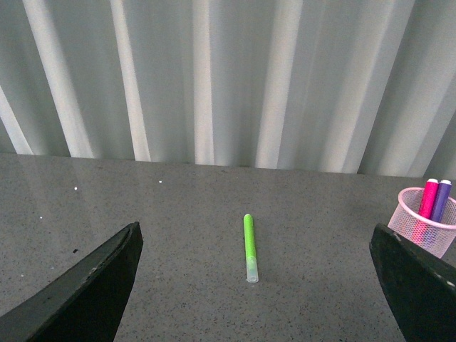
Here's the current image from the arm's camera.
According to the wrist camera, the green marker at x=249, y=237 sits relative to the claw's center line at 0.248 m down.
Only counting the approach direction, the green marker at x=249, y=237 is forward of the fingertip plane by 0.271 m.
In the gripper's forward direction, the gap from the tips to the cup at x=424, y=229 measures 0.221 m.
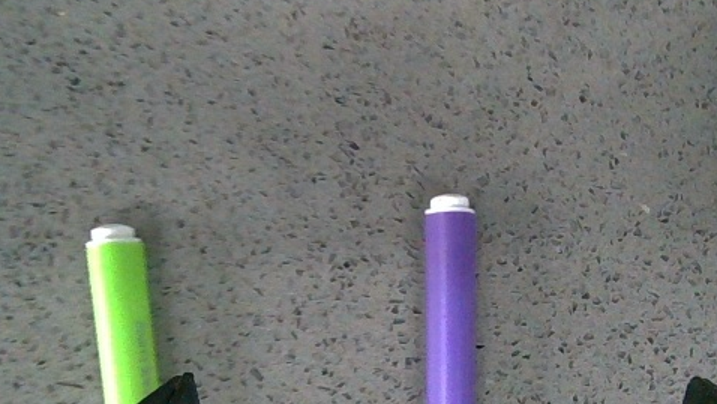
Only counting the approach direction, the purple pen at x=453, y=385 is forward of the fingertip plane by 0.062 m.
